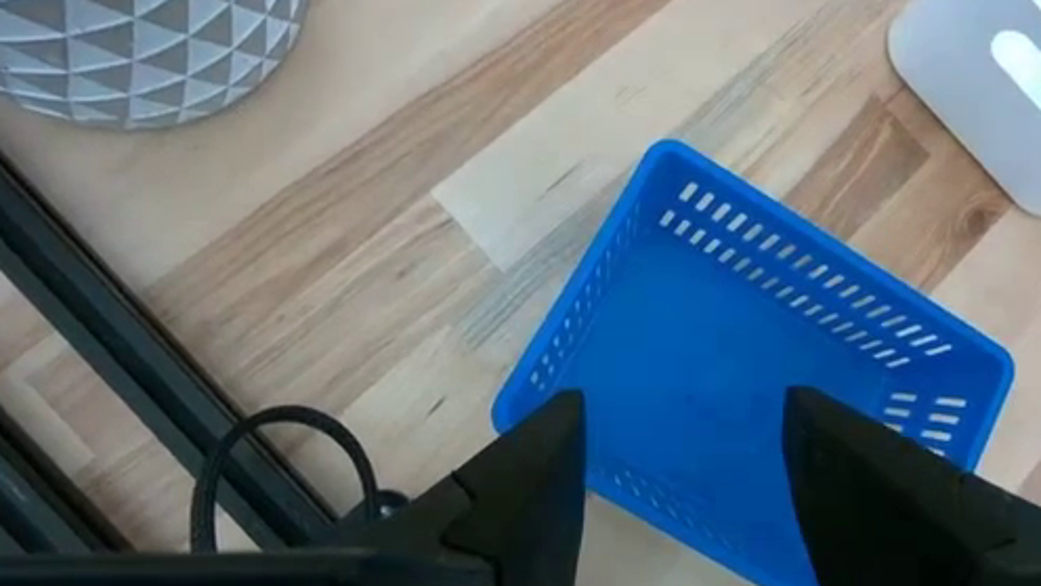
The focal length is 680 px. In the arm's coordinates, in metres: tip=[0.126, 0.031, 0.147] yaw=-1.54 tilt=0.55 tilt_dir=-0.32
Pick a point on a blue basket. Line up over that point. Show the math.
Blue basket: at (720, 307)
Where the gripper would land: (565, 415)
Offset right in the picture ≈ 0.064 m
Offset up in the picture ≈ 0.044 m
Picture right, in the arm's axes = (cos(yaw), sin(yaw)) = (cos(-1.54), sin(-1.54)) = (0.031, -1.000)
Picture up, in the arm's axes = (-sin(yaw), cos(yaw)) = (1.000, 0.031)
Move = offset right × picture right + offset up × picture up = 0.064 × (0.031, -1.000) + 0.044 × (1.000, 0.031) = (0.046, -0.063) m
New position = tip + move = (0.126, 0.031) + (0.046, -0.063) = (0.172, -0.032) m
Length of the move = √(0.046² + (-0.063)²) = 0.078 m
Lined up already (within 0.02 m)? 0.078 ≥ 0.02, so no
